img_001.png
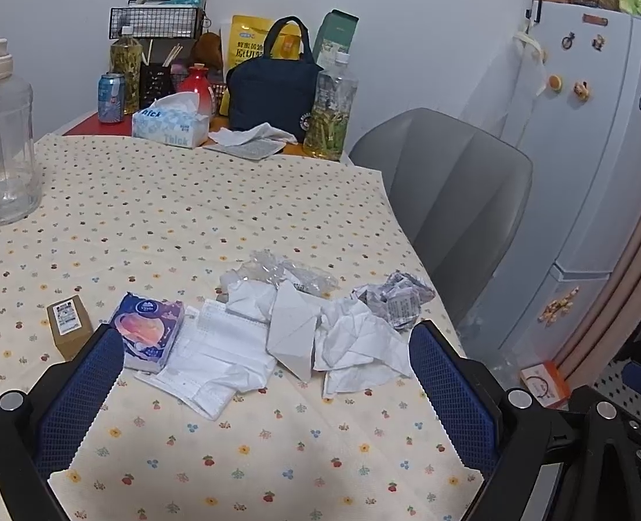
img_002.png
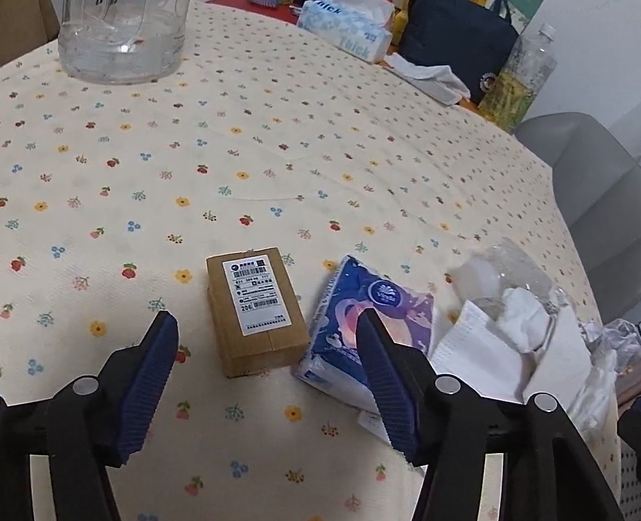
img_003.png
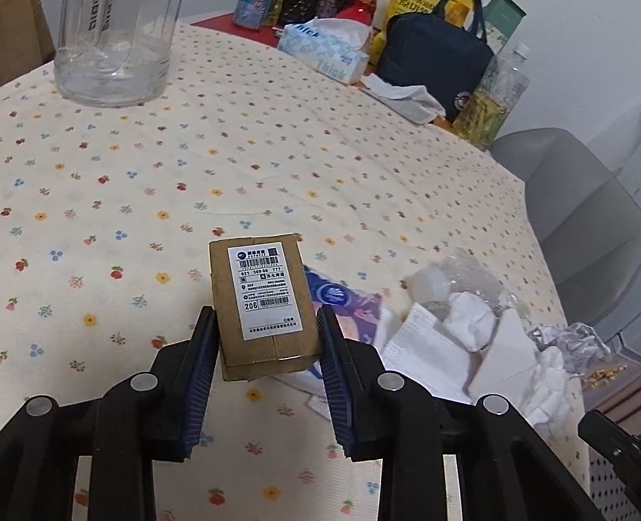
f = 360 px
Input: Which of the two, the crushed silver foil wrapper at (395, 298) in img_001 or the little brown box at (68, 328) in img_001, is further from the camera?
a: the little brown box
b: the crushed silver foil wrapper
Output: b
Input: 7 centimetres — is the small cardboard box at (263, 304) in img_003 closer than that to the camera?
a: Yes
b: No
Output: b
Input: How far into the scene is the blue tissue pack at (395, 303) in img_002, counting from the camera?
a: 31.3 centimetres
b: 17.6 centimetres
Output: b
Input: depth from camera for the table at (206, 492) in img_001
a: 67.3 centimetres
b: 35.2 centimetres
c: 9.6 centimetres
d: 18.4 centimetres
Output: d
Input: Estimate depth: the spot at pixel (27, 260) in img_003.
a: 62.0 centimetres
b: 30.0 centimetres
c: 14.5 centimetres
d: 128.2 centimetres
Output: c
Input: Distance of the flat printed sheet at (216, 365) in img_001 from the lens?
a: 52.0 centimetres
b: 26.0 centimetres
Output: b
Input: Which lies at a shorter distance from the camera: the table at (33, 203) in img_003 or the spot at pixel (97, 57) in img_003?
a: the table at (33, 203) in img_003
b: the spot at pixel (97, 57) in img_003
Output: a
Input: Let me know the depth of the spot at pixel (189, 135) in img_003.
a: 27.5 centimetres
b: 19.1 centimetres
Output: a
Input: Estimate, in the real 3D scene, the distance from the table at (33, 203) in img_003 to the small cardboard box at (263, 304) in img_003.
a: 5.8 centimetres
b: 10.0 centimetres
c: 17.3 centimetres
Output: c
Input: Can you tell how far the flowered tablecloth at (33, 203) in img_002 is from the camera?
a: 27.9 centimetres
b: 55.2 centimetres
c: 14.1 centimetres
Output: c
